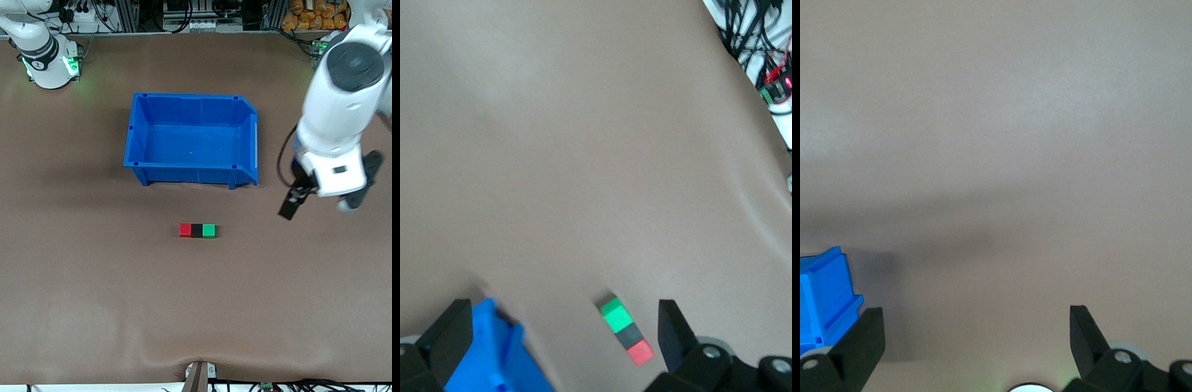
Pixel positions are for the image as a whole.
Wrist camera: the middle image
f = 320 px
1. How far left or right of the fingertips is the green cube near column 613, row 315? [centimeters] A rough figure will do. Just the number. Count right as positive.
6
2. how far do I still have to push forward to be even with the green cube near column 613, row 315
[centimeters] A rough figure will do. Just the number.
35
